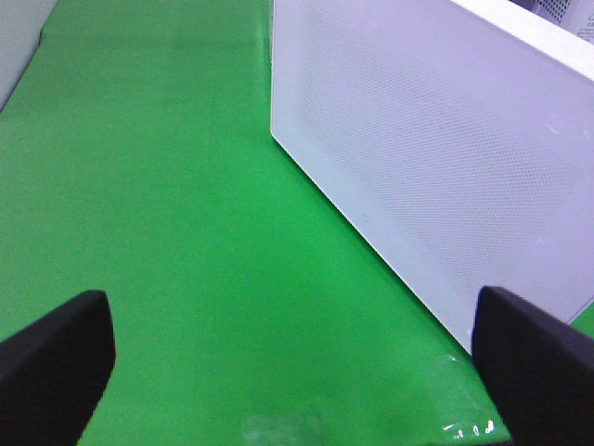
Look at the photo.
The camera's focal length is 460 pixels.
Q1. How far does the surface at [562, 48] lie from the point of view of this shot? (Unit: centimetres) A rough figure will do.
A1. Around 24 centimetres

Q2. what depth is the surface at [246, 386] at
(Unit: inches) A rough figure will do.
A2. Around 15 inches

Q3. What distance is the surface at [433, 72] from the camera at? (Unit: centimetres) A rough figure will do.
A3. Around 30 centimetres

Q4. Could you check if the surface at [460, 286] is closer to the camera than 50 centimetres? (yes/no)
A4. Yes

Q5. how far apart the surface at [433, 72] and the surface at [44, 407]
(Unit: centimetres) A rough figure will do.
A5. Around 29 centimetres

